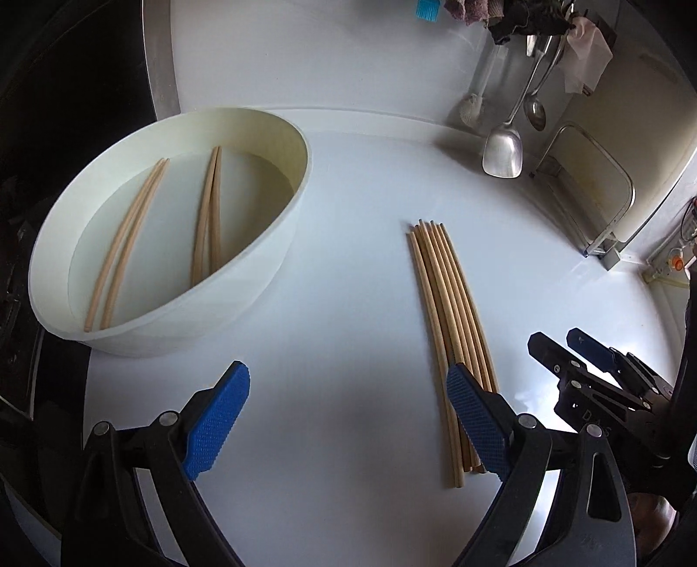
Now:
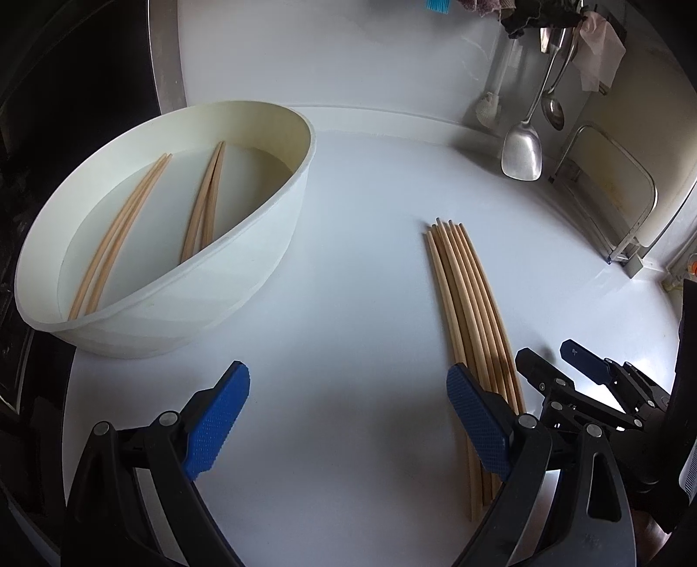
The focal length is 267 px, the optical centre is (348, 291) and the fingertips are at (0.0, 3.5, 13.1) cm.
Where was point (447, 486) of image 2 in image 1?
[433, 460]
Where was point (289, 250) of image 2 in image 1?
[289, 253]
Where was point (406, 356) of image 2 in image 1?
[394, 350]
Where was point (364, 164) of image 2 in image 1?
[353, 166]
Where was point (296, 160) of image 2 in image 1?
[294, 170]
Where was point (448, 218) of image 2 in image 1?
[430, 218]
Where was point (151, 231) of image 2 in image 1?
[159, 238]
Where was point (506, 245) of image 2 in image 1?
[484, 243]
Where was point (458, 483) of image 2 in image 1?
[442, 457]
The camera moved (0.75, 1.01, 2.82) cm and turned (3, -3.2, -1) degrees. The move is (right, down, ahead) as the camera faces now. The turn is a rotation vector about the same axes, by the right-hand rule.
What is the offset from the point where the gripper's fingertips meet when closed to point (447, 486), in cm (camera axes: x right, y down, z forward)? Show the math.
Match in image 1: (433, 460)
Lens distortion: too large to triangulate
Depth: about 12.3 cm
Right of the camera: about 6.1 cm
Down from the camera: about 11.9 cm
Offset = (right, down, depth) - fingertips = (6.1, 11.9, 12.3) - (0.0, 3.5, 13.1) = (6.1, 8.4, -0.8) cm
Between the fingers? no
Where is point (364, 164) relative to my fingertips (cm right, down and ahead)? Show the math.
Match in image 1: (353, 166)
Lens distortion: small
With the camera's turn undone = (353, 166) rotated by (-3, 3.2, 1) degrees = (370, 183)
Shift in y = 183 - 164 = 19 px
Pixels from centre = 183 - 291 = -108 px
Depth = (focal length * move down - pixels from centre * move ahead) / shift = (267 * 1.01 - (-108) * 2.82) / 19 = (269.67 - (-304.56)) / 19 = 574.23 / 19 = 30.2 cm
Right of the camera: about 2.0 cm
Down from the camera: about -15.6 cm
Offset = (right, down, depth) - fingertips = (2.0, -15.6, 30.2) - (0.0, 3.5, 13.1) = (2.0, -19.1, 17.1) cm
Between the fingers? no
